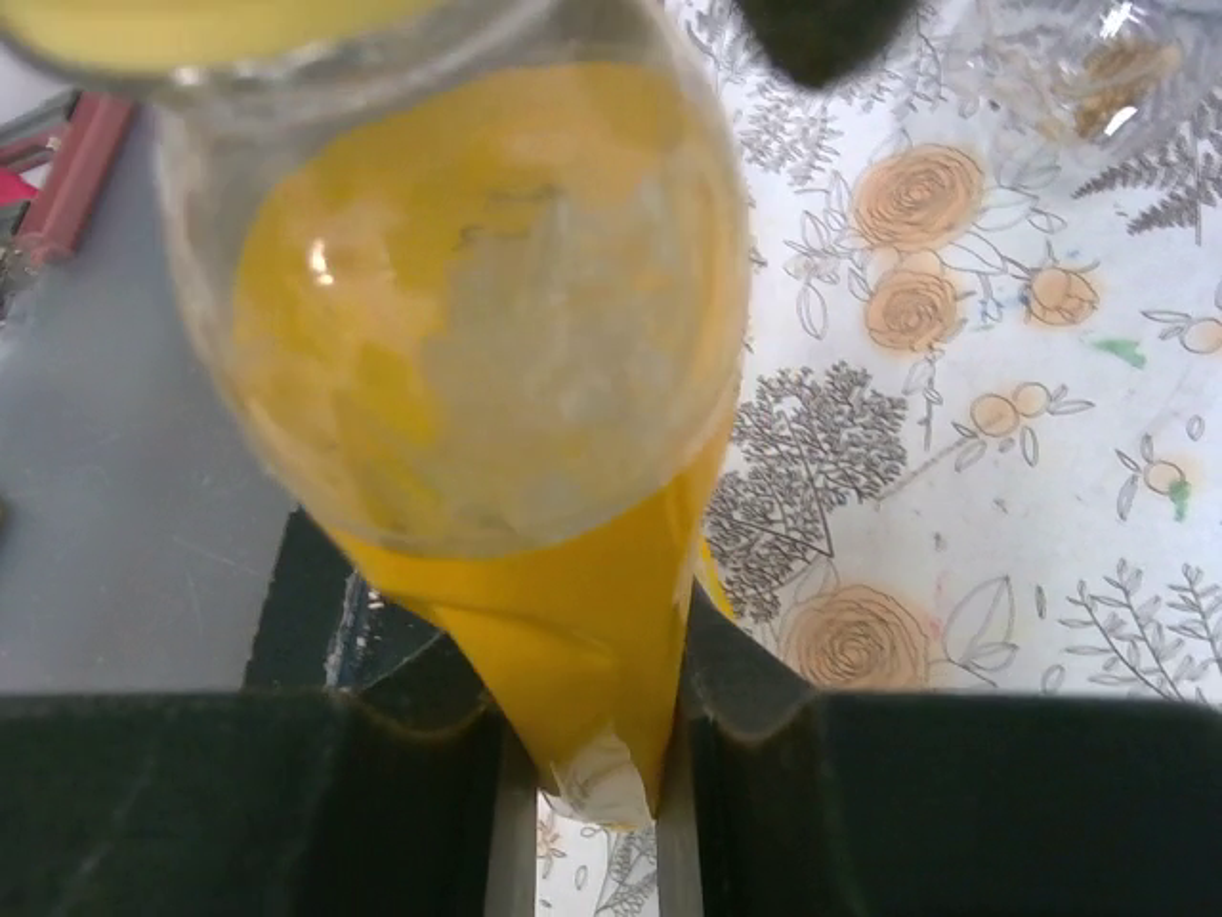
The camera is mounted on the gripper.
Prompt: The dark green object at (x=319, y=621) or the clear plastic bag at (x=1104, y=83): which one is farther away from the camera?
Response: The dark green object.

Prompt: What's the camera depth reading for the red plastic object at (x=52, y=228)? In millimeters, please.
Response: 554 mm.

